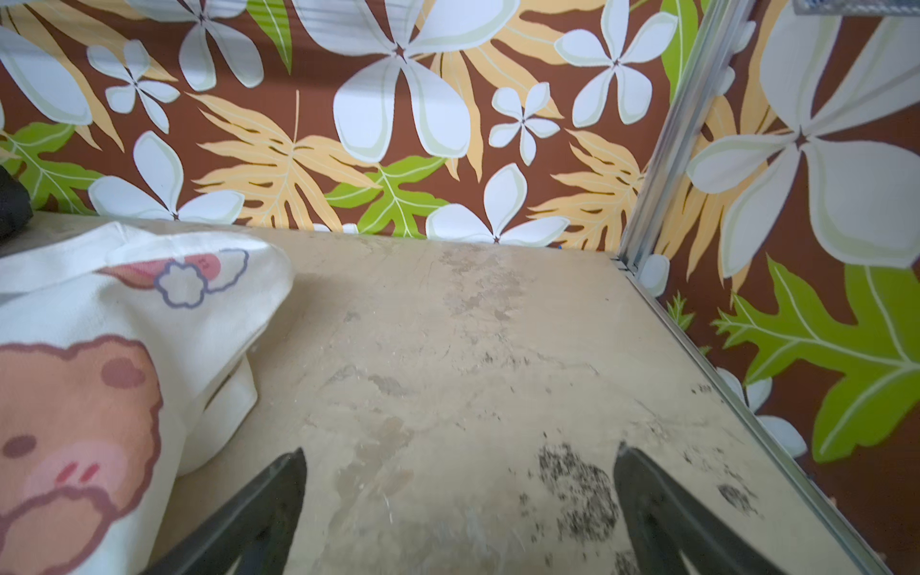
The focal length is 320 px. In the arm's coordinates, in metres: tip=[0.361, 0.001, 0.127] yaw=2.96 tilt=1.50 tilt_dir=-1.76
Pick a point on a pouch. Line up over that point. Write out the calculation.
Pouch: at (99, 348)
Going straight down, the gripper lands: below the image
Gap right in the image ≈ -0.160 m
Gap up in the image ≈ 0.054 m
Image right, in the arm's axes = (cos(yaw), sin(yaw)) = (cos(2.96), sin(2.96)) = (-0.984, 0.181)
Image up, in the arm's axes = (-sin(yaw), cos(yaw)) = (-0.181, -0.984)
Move = gap right × image right + gap up × image up = -0.160 × (-0.984, 0.181) + 0.054 × (-0.181, -0.984) = (0.148, -0.082) m
Goal = tip + move = (0.361, 0.001) + (0.148, -0.082) = (0.509, -0.081) m
Distance to move = √(0.148² + (-0.082)²) = 0.169 m
Lined up to begin with (within 0.02 m)? 0.169 ≥ 0.02, so no
